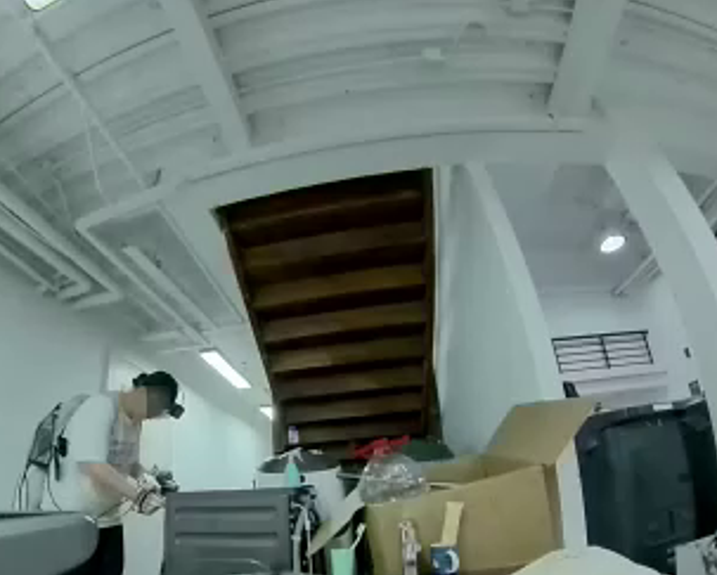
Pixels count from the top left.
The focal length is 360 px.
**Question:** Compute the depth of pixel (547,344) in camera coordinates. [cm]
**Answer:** 143.4 centimeters from the camera.

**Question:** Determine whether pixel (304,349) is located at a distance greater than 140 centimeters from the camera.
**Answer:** yes

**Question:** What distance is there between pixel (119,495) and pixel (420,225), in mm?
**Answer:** I'd say 2262 millimeters.

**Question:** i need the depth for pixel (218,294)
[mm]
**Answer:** Approximately 2848 millimeters.

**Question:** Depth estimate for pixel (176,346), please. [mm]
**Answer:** 3139 millimeters or so.

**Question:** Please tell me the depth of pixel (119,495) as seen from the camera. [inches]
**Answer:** 45.7 inches from the camera.

